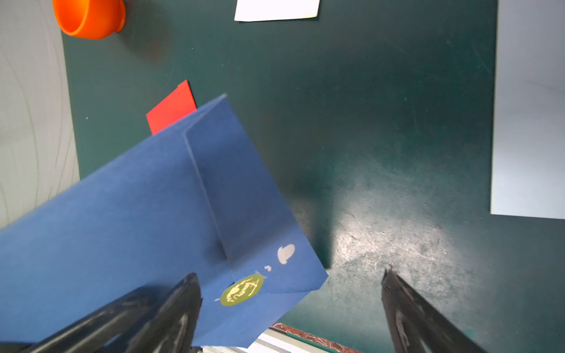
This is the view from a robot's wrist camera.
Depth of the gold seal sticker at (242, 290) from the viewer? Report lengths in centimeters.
The gold seal sticker at (242, 290) sits about 13.3 centimeters away.

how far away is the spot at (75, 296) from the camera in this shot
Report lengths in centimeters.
Around 7.4 centimeters.

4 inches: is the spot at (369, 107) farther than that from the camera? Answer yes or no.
yes

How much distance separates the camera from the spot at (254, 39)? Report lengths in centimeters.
I'd estimate 24.5 centimeters.

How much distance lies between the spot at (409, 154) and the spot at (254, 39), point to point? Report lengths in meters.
roughly 0.217 meters

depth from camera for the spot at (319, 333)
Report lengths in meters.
Roughly 0.246 meters.

